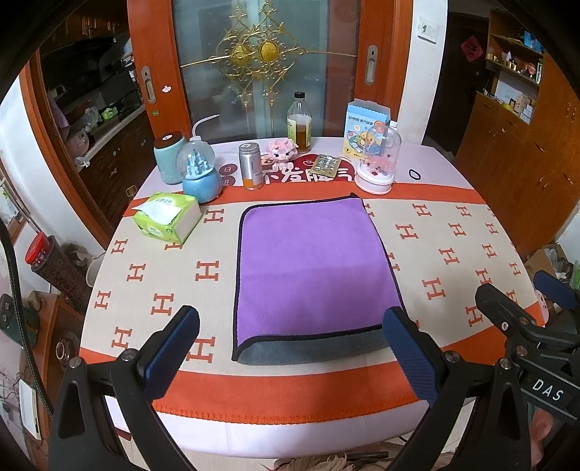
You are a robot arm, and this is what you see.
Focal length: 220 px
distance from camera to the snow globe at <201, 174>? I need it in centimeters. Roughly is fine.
48 centimeters
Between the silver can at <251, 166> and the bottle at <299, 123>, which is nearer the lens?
the silver can
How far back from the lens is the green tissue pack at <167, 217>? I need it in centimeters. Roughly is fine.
41 centimeters
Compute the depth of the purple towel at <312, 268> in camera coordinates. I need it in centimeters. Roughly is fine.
40 centimeters
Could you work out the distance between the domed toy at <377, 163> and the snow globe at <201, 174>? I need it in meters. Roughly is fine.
0.42 meters
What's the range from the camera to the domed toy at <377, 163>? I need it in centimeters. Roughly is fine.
49 centimeters
